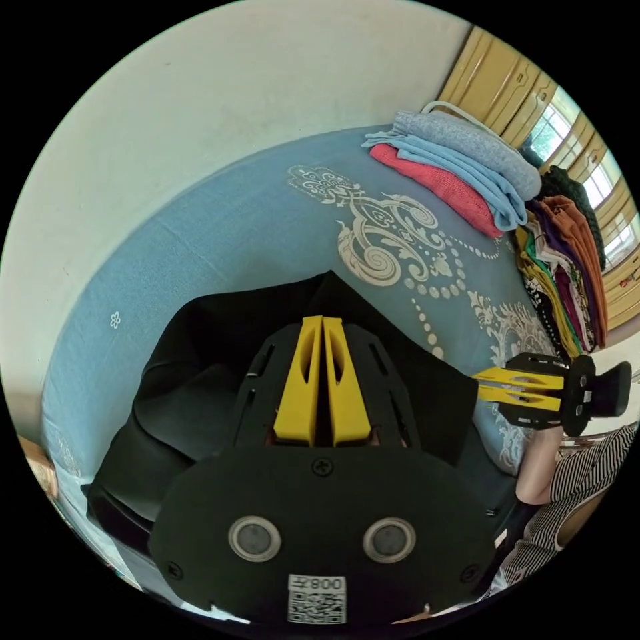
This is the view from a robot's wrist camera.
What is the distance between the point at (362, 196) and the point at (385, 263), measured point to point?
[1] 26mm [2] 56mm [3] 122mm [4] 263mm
3
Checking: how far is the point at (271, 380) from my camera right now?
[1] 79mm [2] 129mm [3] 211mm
1
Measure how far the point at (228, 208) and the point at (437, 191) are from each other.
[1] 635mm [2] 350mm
2
